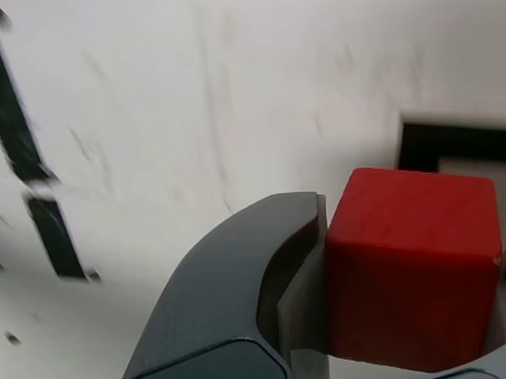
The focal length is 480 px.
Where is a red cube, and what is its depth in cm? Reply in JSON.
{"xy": [415, 266], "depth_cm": 10.6}
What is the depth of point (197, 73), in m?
0.191
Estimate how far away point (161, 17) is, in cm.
18.0
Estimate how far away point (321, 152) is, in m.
0.202
